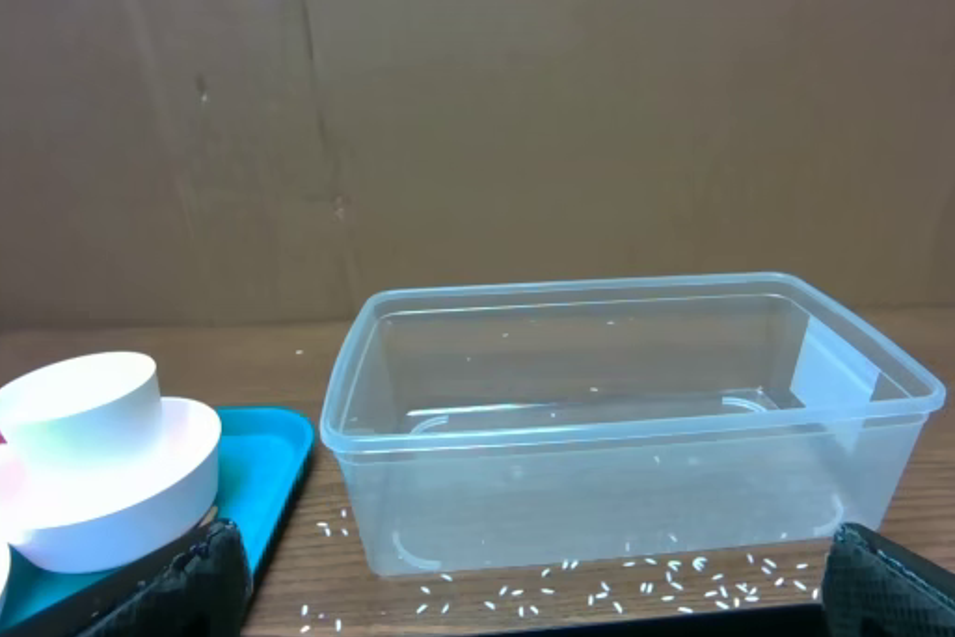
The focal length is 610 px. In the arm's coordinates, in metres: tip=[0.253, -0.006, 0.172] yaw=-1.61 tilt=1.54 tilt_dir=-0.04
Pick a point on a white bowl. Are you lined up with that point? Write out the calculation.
White bowl: at (84, 524)
Spot straight below the gripper: below the image
Gap right in the image: about -0.222 m
Gap up in the image: about 0.151 m
Image right, in the arm's axes = (cos(yaw), sin(yaw)) = (cos(-1.61), sin(-1.61)) = (-0.039, -0.999)
Image up, in the arm's axes = (-sin(yaw), cos(yaw)) = (0.999, -0.039)
Move = gap right * image right + gap up * image up = -0.222 * (-0.039, -0.999) + 0.151 * (0.999, -0.039) = (0.160, 0.216) m
Goal = tip + move = (0.253, -0.006) + (0.160, 0.216) = (0.413, 0.210) m
Distance to move = sqrt(0.160^2 + 0.216^2) = 0.269 m
Lined up (within 0.02 m)? 0.269 >= 0.02, so no
